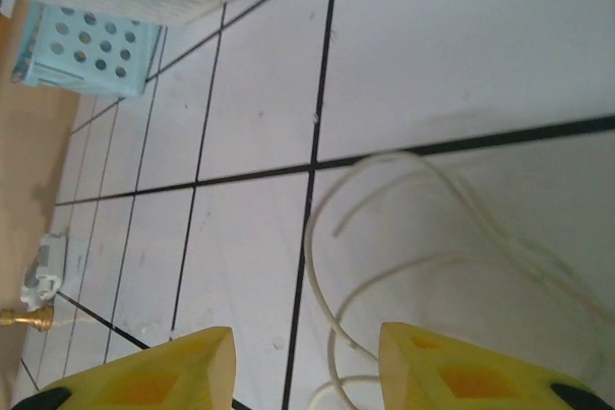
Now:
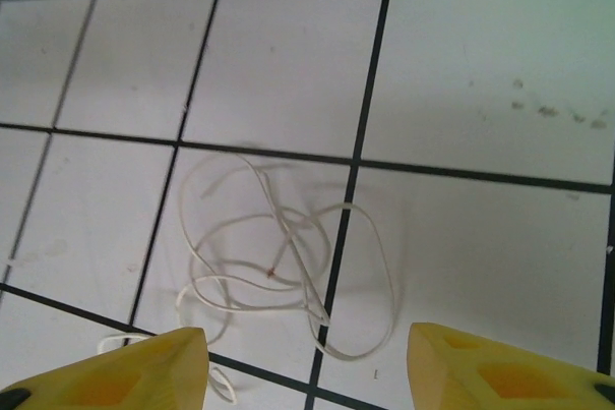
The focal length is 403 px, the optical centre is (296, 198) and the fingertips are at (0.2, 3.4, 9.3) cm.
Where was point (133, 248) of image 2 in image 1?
[277, 316]
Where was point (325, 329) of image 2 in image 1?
out of view
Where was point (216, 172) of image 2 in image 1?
[351, 198]
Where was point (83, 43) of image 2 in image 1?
[214, 84]
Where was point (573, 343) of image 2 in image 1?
out of view
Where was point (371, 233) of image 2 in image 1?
out of view
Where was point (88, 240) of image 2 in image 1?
[233, 307]
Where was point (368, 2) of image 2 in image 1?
out of view
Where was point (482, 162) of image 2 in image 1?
out of view
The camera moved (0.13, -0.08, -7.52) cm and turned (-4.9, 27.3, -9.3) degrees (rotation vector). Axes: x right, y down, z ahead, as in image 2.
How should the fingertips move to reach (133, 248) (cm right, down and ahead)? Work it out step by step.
In image 1: (277, 316)
Lens distortion: small
Corrected for the turn = (277, 316) rotated by (4.9, -27.3, 9.3) degrees = (47, 272)
Parallax in x = 47 - 133 = -86 px
Pixels from centre = 47 - 296 = -249 px
Depth = (focal length · move right - pixels from centre · move ahead) / parallax = (403 · 0.13 - (-249) · (-7.52)) / (-86) = (52.39 - 1872.48) / (-86) = -1820.09 / (-86) = 21.2 cm
Right of the camera = (x - centre x) · depth / focal length = (133 - 296) · 21.2 / 403 = -8.6 cm
Down from the camera = (y - centre y) · depth / focal length = (248 - 198) · 21.2 / 403 = 2.6 cm
From the fingertips = (right, down, depth) - fingertips = (-8.6, 2.6, 21.2) - (0.2, 3.4, 9.3) = (-8.8, -0.8, 11.9) cm
Would closing now pinch that exact spot? no
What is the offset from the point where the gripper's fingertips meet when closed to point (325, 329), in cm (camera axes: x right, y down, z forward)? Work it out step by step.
In image 1: out of view, so can't triangulate
Depth by eye ≈ 17.1 cm
Right of the camera = (x - centre x) · depth / focal length = (325 - 296) · 17.1 / 403 = 1.2 cm
Down from the camera = (y - centre y) · depth / focal length = (329 - 198) · 17.1 / 403 = 5.6 cm
From the fingertips = (right, down, depth) - fingertips = (1.2, 5.6, 17.1) - (0.2, 3.4, 9.3) = (1.0, 2.2, 7.8) cm
Would closing now pinch that exact spot? no
